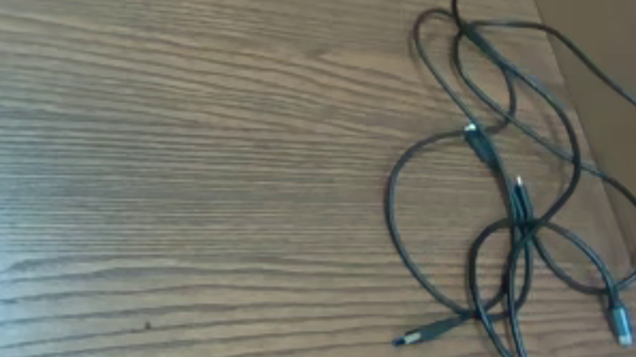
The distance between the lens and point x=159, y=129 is 17 inches.
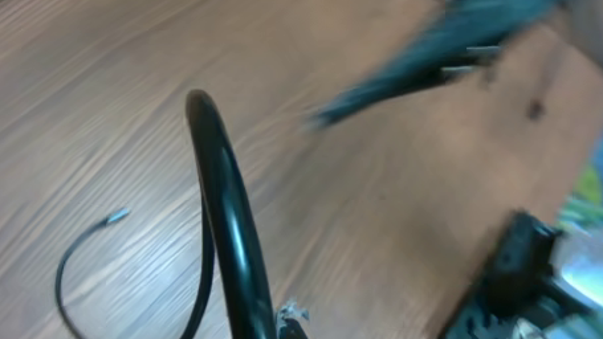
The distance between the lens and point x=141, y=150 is 22 inches.
